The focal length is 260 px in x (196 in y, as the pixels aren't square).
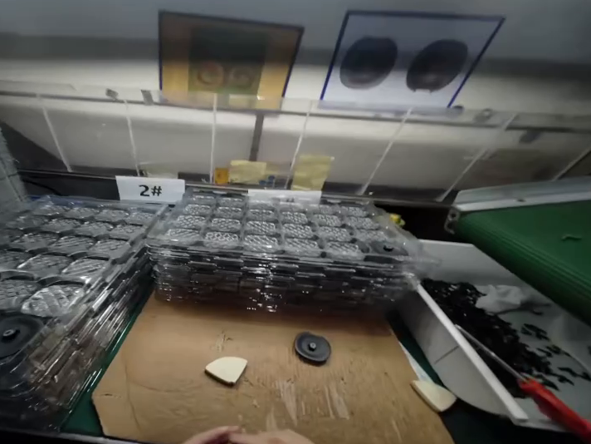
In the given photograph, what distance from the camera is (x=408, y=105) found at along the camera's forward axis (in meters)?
0.722

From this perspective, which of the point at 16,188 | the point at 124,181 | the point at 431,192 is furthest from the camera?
the point at 431,192

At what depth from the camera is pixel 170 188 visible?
71.7cm

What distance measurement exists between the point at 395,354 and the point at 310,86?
0.817 m

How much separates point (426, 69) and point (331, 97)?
0.676 ft

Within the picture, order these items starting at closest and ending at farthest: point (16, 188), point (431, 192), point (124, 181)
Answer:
point (16, 188)
point (124, 181)
point (431, 192)

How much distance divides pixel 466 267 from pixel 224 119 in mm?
789

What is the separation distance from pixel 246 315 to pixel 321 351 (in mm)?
157

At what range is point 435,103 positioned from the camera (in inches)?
29.14

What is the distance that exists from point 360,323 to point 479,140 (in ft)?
2.191

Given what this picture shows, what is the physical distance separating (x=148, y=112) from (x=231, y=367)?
739 millimetres

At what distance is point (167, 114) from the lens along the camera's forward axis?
0.584 m

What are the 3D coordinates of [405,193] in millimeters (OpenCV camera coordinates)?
(294, -106, 858)

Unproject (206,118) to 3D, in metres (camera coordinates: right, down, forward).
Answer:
(-0.220, -0.338, 0.613)

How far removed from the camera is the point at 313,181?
778 mm

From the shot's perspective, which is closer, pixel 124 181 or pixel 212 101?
pixel 212 101

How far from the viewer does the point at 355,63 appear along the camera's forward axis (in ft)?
2.145

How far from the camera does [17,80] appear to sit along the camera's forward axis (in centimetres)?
48.2

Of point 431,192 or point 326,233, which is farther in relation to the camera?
point 431,192

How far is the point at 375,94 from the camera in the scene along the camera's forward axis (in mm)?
703

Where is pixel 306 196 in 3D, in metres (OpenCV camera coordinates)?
(0.021, -0.091, 0.742)

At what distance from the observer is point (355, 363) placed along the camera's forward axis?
0.473 metres
